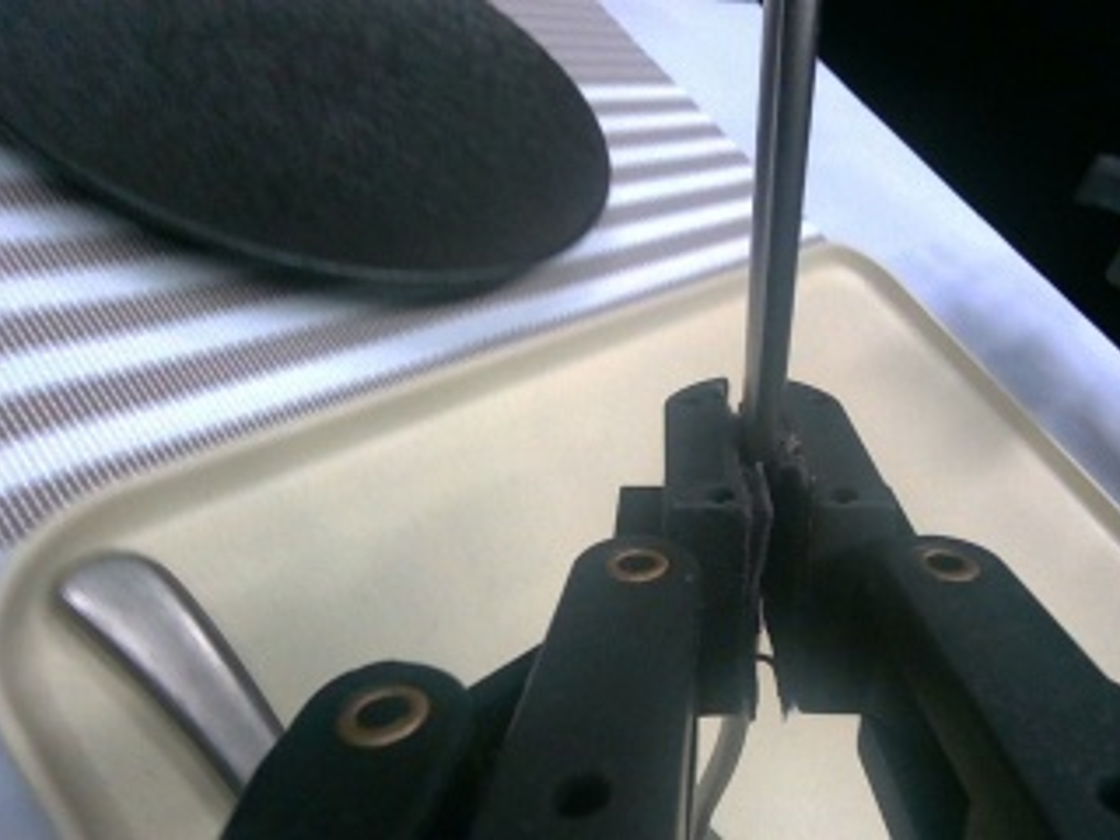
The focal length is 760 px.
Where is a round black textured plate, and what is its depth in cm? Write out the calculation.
Pixel: (351, 138)
Edge pixels: (33, 145), (603, 145)
Size in the image = 603 - 33 = 570 px
Physical size ≈ 18.6 cm
Distance = focal length * physical size / size in the image = 760 * 18.6 / 570 = 24.8 cm
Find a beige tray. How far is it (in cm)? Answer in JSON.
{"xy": [372, 533], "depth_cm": 18.7}
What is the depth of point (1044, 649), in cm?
6.0
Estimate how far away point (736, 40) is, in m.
0.537
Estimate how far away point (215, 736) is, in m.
0.143
